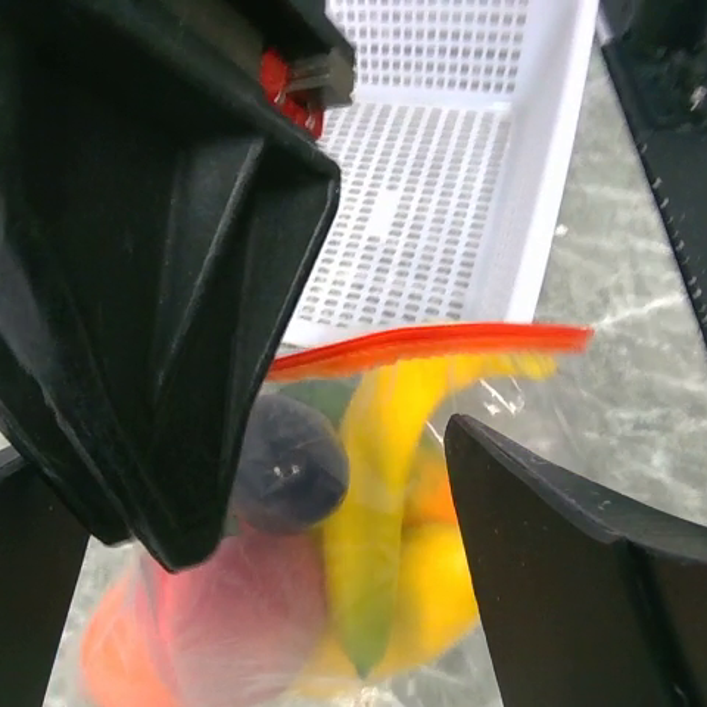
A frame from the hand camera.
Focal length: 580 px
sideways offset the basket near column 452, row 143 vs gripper 13.6 centimetres right
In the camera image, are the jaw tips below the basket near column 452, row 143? yes
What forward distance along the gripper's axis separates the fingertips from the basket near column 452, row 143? 39.3 centimetres
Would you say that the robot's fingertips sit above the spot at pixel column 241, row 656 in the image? yes
